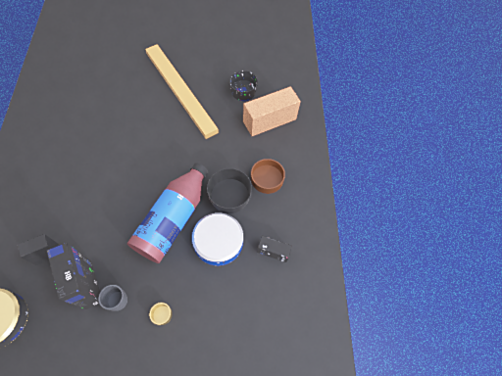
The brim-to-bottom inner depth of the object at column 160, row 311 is 17 mm.
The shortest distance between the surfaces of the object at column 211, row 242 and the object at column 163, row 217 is 19 mm.
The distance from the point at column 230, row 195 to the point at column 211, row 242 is 109 mm.
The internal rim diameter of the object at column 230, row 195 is 77 mm.
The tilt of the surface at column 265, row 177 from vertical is 90 degrees.
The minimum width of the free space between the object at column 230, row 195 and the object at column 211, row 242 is 8 mm.
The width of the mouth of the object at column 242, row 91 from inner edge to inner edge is 56 mm.
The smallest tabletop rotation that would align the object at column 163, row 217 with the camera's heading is 23 degrees.
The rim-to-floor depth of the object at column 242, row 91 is 25 mm.
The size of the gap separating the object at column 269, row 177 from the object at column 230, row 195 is 9 mm.
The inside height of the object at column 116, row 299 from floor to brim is 33 mm.
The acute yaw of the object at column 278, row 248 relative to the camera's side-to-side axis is 19 degrees.
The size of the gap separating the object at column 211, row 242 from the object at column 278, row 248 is 26 mm.
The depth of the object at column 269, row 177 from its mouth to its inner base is 19 mm.
